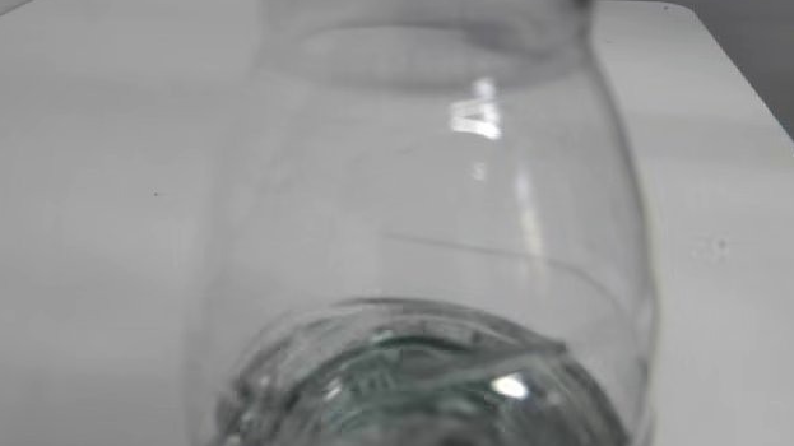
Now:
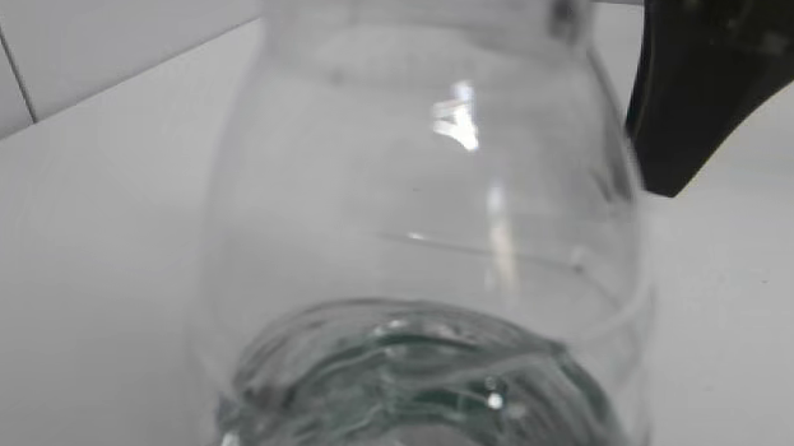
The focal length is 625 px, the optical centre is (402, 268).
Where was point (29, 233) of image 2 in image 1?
out of view
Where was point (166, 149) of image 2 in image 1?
out of view
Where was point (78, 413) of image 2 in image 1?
out of view
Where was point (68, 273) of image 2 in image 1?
out of view
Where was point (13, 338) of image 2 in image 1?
out of view
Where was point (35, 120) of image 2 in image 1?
out of view
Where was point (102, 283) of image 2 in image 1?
out of view
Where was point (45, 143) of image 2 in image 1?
out of view
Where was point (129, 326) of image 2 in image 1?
out of view
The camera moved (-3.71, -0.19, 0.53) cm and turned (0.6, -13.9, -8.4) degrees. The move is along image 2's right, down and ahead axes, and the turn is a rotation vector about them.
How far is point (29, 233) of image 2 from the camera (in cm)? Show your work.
In image 1: out of view, so can't triangulate
Depth by eye: about 30.1 cm
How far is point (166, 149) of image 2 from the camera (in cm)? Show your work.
In image 1: out of view, so can't triangulate
Depth by eye: about 36.6 cm
